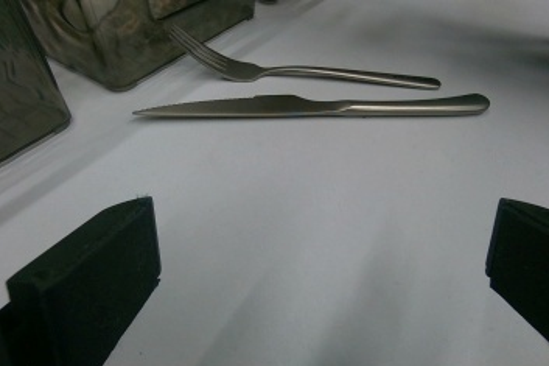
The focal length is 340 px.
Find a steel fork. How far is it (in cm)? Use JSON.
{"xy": [235, 70], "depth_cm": 23.3}
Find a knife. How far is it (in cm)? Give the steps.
Pixel: (274, 105)
Edge pixels: (151, 107), (489, 105)
Span in pixels = √((489 - 151)² + (107 - 105)²) = 338 px
Physical span ≈ 22.4 cm
Distance = focal length × physical span / span in pixels = 340 × 22.4 / 338 = 22.5 cm
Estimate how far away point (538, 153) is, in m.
0.220
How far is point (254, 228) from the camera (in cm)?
16.0
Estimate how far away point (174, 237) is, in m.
0.152
